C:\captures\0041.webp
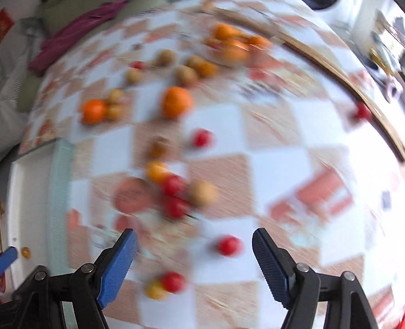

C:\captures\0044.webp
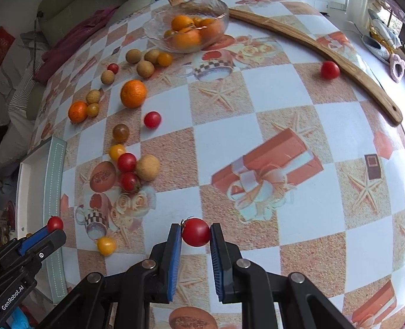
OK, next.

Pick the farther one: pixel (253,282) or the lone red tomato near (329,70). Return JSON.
{"result": "lone red tomato near (329,70)"}
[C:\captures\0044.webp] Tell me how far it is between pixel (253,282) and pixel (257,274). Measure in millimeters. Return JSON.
{"result_mm": 5}
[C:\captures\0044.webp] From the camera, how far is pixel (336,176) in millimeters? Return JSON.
{"result_mm": 132}
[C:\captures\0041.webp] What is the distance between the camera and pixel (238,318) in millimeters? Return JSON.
{"result_mm": 129}
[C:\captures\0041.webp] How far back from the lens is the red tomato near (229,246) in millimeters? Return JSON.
{"result_mm": 142}
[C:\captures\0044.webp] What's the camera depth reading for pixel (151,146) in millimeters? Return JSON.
{"result_mm": 196}
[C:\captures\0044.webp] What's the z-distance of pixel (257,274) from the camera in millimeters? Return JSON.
{"result_mm": 65}
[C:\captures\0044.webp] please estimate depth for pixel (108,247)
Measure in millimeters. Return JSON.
{"result_mm": 166}
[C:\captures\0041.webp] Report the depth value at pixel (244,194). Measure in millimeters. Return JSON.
{"result_mm": 169}
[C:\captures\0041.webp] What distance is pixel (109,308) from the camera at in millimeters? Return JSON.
{"result_mm": 149}
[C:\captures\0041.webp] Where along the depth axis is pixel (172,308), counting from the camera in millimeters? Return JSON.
{"result_mm": 142}
